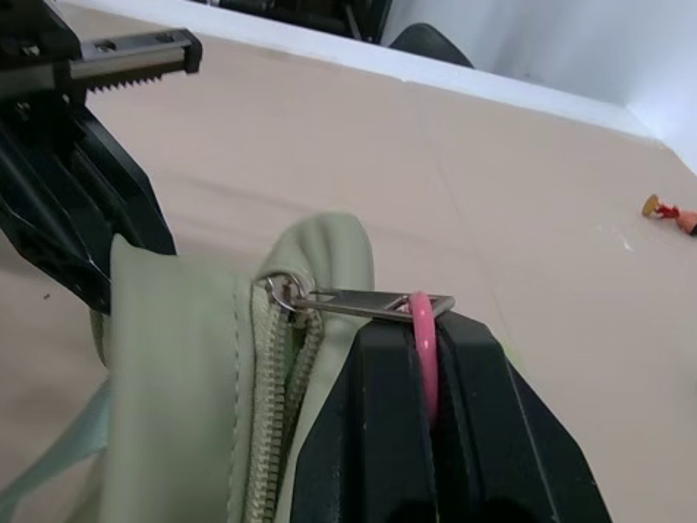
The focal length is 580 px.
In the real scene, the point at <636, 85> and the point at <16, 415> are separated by 93.8 centimetres, point to point.
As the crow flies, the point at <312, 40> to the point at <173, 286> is 71.7 centimetres.
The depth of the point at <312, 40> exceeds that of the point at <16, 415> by 51.2 centimetres.
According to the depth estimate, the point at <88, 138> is 16.4 centimetres from the camera.
